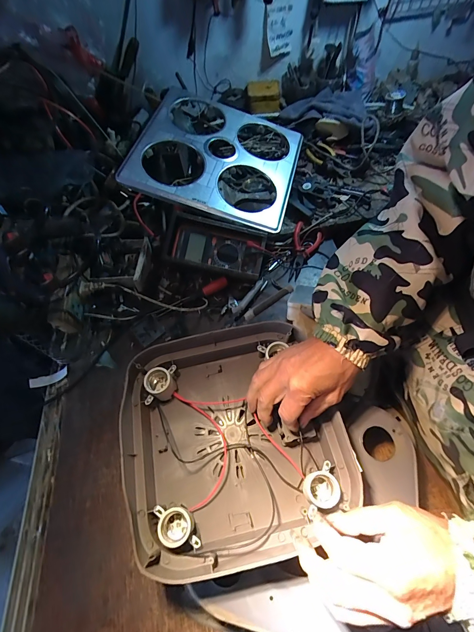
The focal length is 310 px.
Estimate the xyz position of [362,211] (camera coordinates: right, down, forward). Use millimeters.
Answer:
(304, -252, 742)

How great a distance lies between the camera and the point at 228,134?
0.749 metres

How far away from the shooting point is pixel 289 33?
2.981 feet

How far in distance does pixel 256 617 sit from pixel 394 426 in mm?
277

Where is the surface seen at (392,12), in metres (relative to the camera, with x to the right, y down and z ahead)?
(0.457, -0.894, 0.904)

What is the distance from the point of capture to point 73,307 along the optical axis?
1.693 feet

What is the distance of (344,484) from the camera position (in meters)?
0.360

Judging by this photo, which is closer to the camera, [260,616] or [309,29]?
[260,616]

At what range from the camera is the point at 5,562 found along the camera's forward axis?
1.007m

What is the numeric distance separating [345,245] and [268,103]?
78.6 centimetres

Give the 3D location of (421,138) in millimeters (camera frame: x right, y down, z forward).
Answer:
(219, -210, 365)

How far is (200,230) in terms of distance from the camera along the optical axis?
2.087 ft

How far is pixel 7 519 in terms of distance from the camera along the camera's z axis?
116.5 centimetres

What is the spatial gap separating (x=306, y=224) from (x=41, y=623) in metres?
0.799

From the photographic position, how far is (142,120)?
874 millimetres

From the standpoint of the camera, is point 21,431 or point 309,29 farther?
point 21,431

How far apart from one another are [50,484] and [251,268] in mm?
511

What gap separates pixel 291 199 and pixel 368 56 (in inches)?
22.87

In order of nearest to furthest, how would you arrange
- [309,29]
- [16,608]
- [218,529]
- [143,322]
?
[218,529] → [16,608] → [143,322] → [309,29]

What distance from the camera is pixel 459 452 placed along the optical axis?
0.343m

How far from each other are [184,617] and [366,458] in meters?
0.302

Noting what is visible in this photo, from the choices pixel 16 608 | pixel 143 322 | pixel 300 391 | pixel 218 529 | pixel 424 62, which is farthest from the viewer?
pixel 424 62

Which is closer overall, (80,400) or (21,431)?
(80,400)
